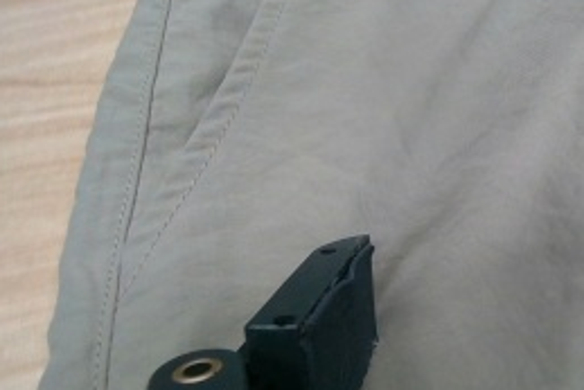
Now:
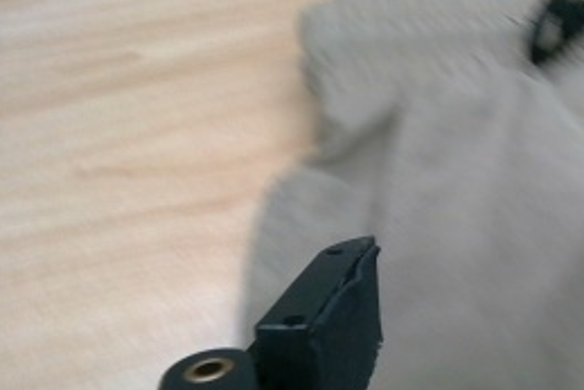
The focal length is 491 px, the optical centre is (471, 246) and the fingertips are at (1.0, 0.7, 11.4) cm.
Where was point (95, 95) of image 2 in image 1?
[12, 3]
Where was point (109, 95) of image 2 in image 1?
[28, 3]
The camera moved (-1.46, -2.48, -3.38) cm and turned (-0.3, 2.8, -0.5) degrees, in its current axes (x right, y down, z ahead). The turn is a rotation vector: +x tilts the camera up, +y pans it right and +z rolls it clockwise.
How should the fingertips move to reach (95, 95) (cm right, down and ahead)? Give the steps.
Match in image 1: (12, 3)
Lens distortion: small
Without the rotation = (12, 3) rotated by (0.3, -2.8, 0.5) degrees = (-34, -17)
Parallax in x = -34 - 95 = -129 px
Pixels from centre = -34 - 471 = -505 px
Depth = (focal length * move right - pixels from centre * move ahead) / parallax = (491 * (-1.46) - (-505) * (-3.38)) / (-129) = (-716.86 - 1706.9) / (-129) = -2423.76 / (-129) = 18.8 cm
Right of the camera ~ -14.6 cm
Down from the camera ~ -5.8 cm
Offset = (right, down, depth) - fingertips = (-14.6, -5.8, 18.8) - (1.0, 0.7, 11.4) = (-15.6, -6.5, 7.4) cm
Is that point where the fingertips would close? no
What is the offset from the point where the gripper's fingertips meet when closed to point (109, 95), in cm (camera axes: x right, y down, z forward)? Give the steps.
Match in image 1: (28, 3)
Lens distortion: small
Without the rotation = (28, 3) rotated by (0.3, -2.8, 0.5) degrees = (-17, -16)
Parallax in x = -17 - 109 = -126 px
Pixels from centre = -17 - 471 = -488 px
Depth = (focal length * move right - pixels from centre * move ahead) / parallax = (491 * (-1.46) - (-488) * (-3.38)) / (-126) = (-716.86 - 1649.44) / (-126) = -2366.3 / (-126) = 18.8 cm
Right of the camera = (x - centre x) * depth / focal length = (109 - 471) * 18.8 / 491 = -13.9 cm
Down from the camera = (y - centre y) * depth / focal length = (95 - 246) * 18.8 / 491 = -5.8 cm
Offset = (right, down, depth) - fingertips = (-13.9, -5.8, 18.8) - (1.0, 0.7, 11.4) = (-14.9, -6.5, 7.4) cm
Is that point where the fingertips would close? no
